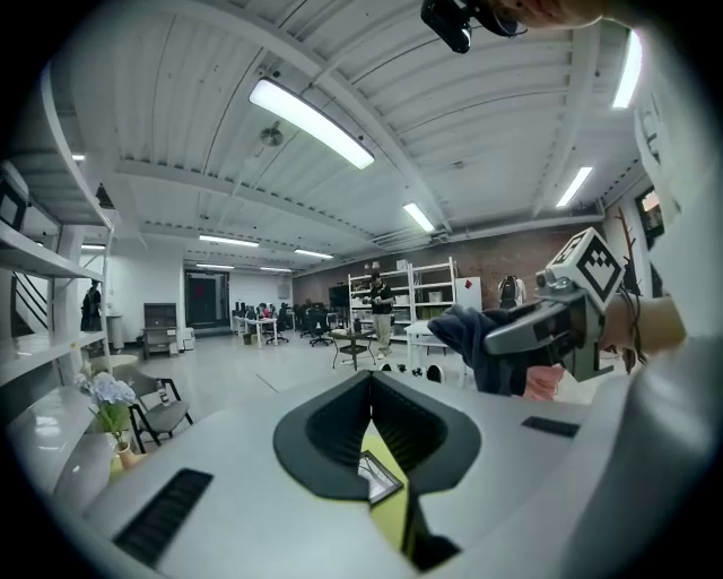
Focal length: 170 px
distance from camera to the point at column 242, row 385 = 81.4 in.
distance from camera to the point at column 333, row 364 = 117.0 in.
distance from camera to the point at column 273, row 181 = 79.5 in.
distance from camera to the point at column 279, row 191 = 89.6 in.
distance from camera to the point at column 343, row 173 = 81.6 in.
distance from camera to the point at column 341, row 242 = 187.2 in.
